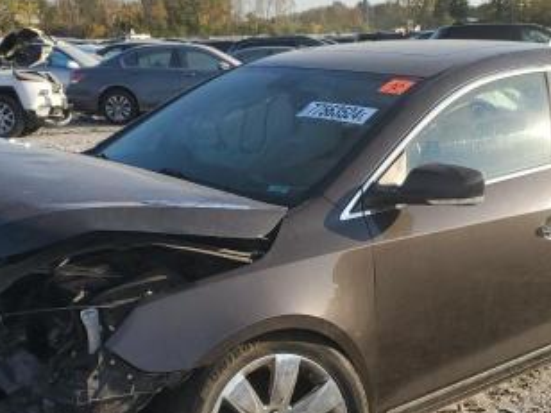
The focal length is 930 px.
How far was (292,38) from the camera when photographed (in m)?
28.3

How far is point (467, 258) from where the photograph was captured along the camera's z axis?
12.0 feet

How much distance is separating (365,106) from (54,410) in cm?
174

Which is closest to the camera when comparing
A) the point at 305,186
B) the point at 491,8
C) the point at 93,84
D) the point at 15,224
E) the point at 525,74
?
the point at 15,224

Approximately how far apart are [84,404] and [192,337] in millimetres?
390

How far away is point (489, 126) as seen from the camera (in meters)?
3.96

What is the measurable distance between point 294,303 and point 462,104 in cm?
126

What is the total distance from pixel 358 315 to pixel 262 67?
1.76m

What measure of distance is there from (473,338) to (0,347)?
1.84 meters

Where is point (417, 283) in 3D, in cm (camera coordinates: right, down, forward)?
(54, 29, 351)

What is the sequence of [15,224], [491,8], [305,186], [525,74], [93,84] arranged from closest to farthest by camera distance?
[15,224] → [305,186] → [525,74] → [93,84] → [491,8]

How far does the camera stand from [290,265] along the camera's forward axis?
125 inches

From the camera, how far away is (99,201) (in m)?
2.97

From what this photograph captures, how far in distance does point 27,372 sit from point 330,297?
41.0 inches

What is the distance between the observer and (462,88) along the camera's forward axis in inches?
152

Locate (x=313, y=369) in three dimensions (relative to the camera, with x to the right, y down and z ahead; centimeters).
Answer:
(13, 57, 320)

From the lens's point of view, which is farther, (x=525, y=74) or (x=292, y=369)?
(x=525, y=74)

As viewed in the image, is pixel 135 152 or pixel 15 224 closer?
pixel 15 224

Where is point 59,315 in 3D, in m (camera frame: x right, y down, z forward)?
(-0.70, 0.35, 3.02)

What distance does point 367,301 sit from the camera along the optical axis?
11.0 feet

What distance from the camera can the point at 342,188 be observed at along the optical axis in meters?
3.43

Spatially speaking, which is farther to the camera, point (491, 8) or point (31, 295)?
point (491, 8)

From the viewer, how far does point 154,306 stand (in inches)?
116
